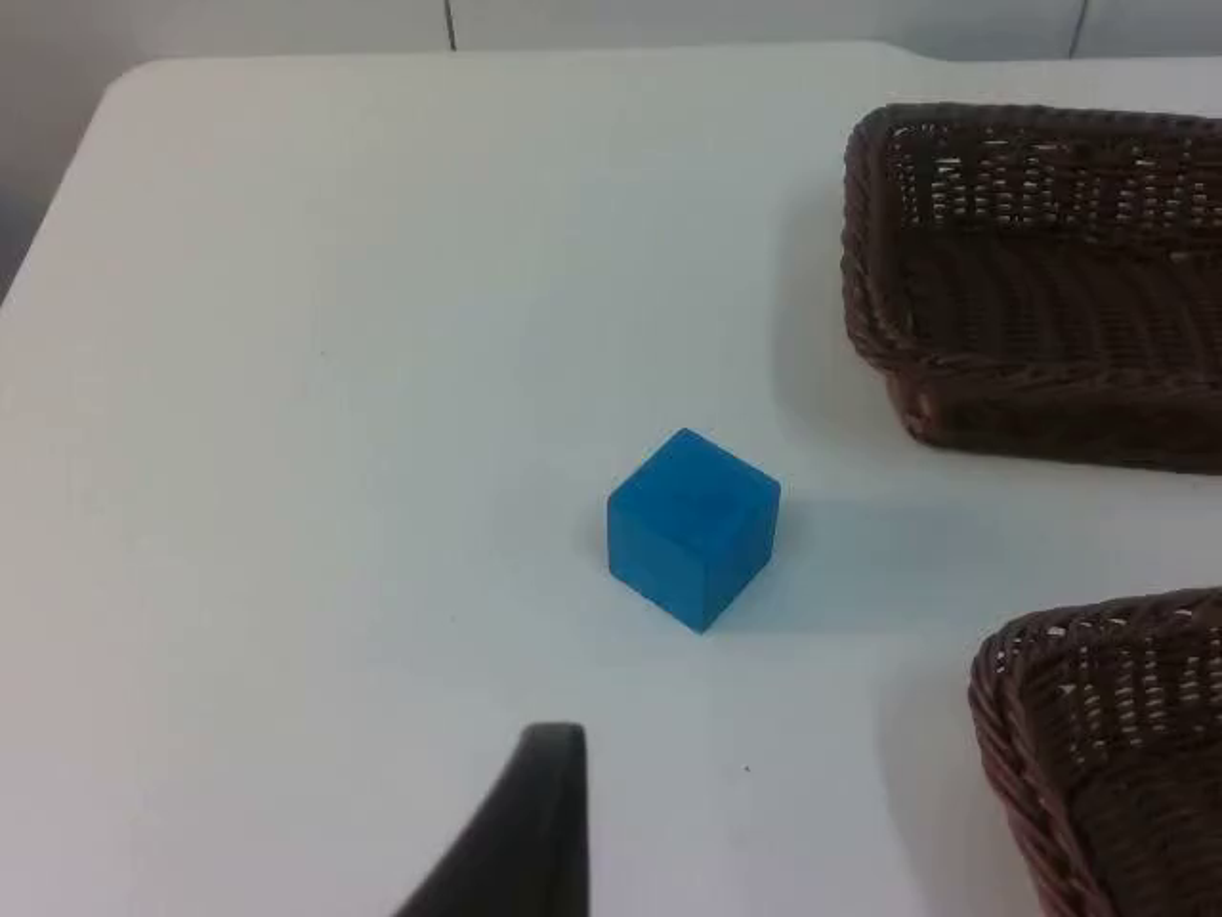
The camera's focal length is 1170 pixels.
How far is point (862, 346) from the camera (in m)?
0.47
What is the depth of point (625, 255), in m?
0.62
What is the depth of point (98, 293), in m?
0.60
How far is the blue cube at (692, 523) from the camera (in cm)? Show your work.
Actual span ≈ 6.6 cm
Edge pixels: (643, 595), (736, 459)
Span in the image = √((736 − 643)² + (595 − 459)²) = 165 px
Distance = focal length × actual span / span in the image = 1170 × 6.6 / 165 = 46.8 cm
